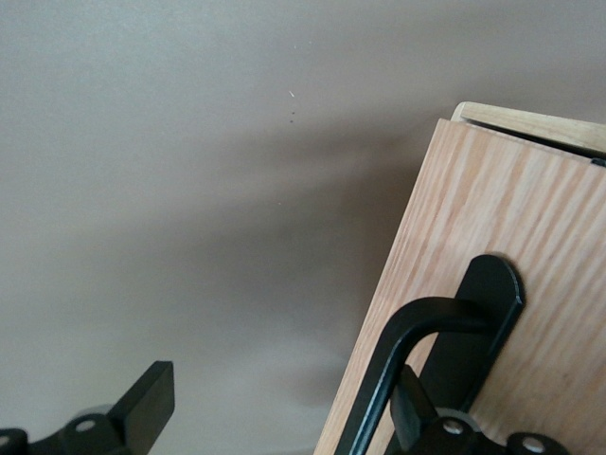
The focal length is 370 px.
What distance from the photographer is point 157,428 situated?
0.132 m

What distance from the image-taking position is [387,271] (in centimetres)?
21.7

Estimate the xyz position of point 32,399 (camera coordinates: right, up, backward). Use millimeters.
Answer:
(-309, -189, -414)

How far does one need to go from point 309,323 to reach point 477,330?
31.3cm

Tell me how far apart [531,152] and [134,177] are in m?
0.311

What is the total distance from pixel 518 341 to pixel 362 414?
2.52 inches

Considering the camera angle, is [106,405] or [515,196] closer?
[515,196]

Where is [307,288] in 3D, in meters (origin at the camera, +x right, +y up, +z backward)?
(0.002, -0.063, -0.412)

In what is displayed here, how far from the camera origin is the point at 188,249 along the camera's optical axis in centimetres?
37.0

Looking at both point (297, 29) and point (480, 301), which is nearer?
point (480, 301)

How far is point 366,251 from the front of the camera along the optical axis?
0.404 metres

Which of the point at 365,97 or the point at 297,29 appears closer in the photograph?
the point at 297,29

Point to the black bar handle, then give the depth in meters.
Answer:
(398, 351), 0.132 meters

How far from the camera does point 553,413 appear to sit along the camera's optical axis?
0.375ft

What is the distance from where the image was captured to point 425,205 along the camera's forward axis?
19.1 centimetres

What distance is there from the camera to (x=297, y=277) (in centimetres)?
40.4

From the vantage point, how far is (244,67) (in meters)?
0.310

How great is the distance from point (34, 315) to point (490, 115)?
471mm
